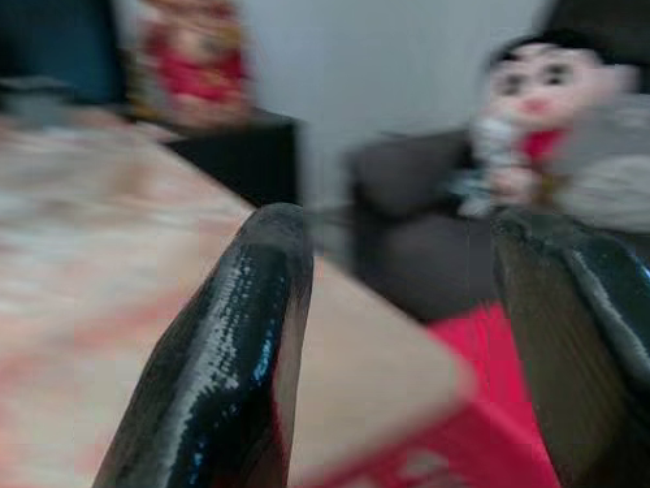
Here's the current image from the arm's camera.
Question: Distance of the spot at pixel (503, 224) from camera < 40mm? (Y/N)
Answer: N

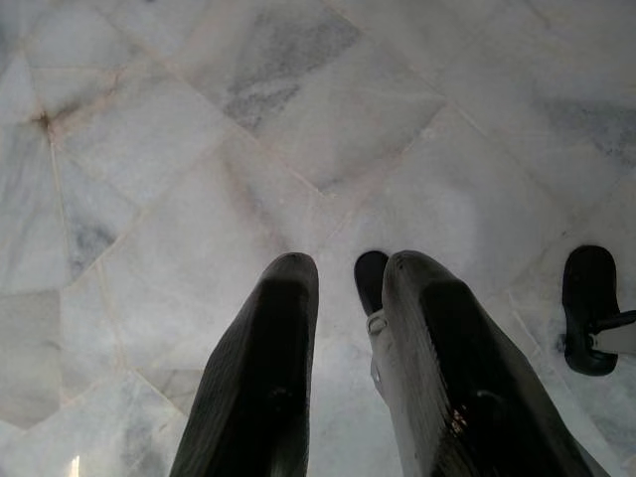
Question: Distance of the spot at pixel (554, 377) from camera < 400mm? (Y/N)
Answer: N

